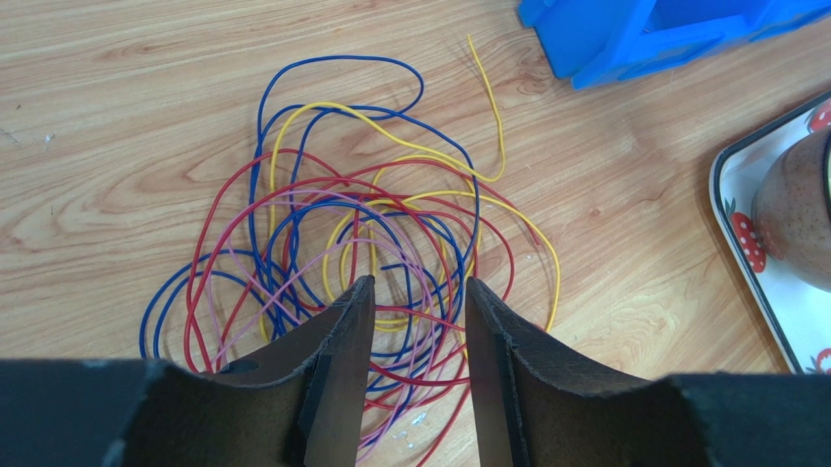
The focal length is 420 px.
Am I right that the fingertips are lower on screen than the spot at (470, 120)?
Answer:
Yes
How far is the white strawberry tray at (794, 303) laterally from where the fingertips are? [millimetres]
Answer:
right 301
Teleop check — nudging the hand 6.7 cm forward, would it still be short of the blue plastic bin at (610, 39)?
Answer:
Yes
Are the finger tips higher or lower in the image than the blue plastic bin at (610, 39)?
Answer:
Lower
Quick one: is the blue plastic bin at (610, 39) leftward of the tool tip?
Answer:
No
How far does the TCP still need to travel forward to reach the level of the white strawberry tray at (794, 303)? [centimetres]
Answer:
10
